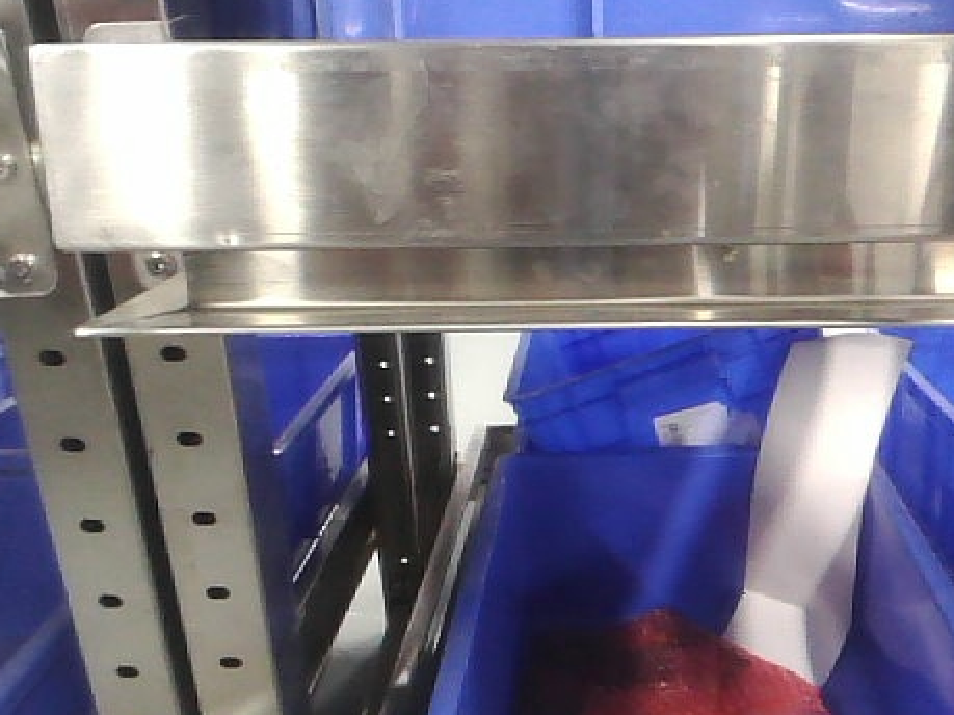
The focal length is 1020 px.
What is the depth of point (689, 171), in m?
0.346
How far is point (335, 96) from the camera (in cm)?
34.1
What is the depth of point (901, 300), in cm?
38.7
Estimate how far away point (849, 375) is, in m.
0.933
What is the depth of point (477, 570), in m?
0.782
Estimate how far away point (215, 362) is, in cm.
52.1
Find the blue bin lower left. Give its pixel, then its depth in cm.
(5, 651), 98.8 cm
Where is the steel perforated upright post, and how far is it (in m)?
(204, 489), 0.551 m
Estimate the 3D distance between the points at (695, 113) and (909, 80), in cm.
7.2
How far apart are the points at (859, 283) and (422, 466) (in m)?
1.023
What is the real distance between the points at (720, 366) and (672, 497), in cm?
13.2
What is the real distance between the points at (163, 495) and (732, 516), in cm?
55.5
